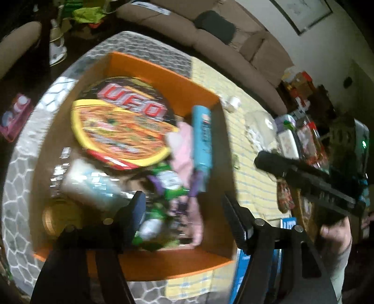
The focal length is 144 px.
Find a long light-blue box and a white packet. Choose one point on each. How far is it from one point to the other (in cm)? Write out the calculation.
Long light-blue box: at (202, 140), depth ≈ 25.1 cm
White packet: at (91, 184), depth ≈ 14.8 cm
Gap across the image ≈ 15.8 cm
Depth gap = 25.1 − 14.8 = 10.3 cm
Distance = √(gap across the image² + depth gap²) = √(15.8² + 10.3²) = 18.9 cm
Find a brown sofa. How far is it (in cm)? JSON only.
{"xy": [210, 35], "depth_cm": 88.3}
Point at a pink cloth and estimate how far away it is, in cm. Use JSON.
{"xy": [182, 145], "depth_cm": 22.8}
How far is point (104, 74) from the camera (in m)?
0.198
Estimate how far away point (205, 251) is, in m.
0.196
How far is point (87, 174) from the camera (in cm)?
14.8
